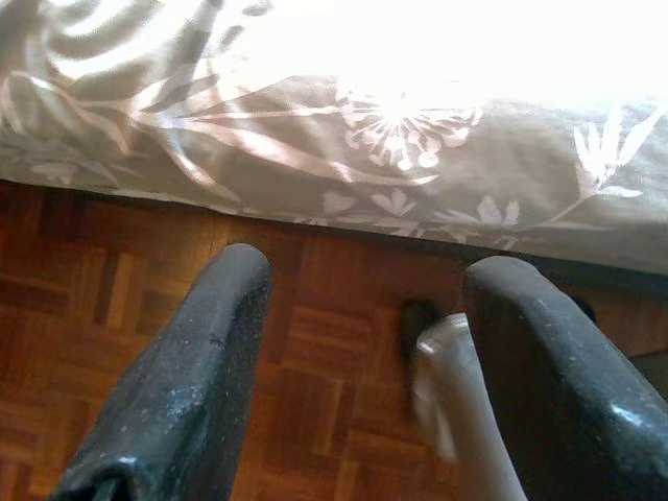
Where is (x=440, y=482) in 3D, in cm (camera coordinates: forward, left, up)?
(69.1, -17.1, -38.8)

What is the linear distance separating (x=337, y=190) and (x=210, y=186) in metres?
0.10

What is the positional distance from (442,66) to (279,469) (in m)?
0.68

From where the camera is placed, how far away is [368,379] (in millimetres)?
691

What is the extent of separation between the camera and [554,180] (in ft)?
0.86

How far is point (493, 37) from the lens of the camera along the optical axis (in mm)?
244

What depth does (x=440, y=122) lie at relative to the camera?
0.26 meters

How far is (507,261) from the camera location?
9.4 centimetres

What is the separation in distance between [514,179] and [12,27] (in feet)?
1.06

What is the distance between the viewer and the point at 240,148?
0.28 m

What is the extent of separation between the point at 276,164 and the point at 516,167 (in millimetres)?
154

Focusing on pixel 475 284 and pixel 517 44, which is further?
pixel 517 44

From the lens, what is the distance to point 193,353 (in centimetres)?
6.1

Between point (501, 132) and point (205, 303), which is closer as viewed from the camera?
point (205, 303)

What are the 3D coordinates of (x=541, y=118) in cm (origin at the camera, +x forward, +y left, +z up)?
(24.7, -12.0, 7.6)

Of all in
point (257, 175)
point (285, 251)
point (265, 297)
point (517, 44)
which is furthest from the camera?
point (285, 251)

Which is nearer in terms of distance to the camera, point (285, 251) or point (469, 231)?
point (469, 231)

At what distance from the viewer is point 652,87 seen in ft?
0.78

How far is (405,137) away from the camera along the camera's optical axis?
261mm

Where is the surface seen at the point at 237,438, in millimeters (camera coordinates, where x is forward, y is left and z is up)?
(74, 18, -34)

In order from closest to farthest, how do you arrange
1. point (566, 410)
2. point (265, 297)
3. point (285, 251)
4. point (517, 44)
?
1. point (566, 410)
2. point (265, 297)
3. point (517, 44)
4. point (285, 251)

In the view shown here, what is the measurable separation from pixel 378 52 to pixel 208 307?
0.22 metres

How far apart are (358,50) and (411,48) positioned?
31 mm
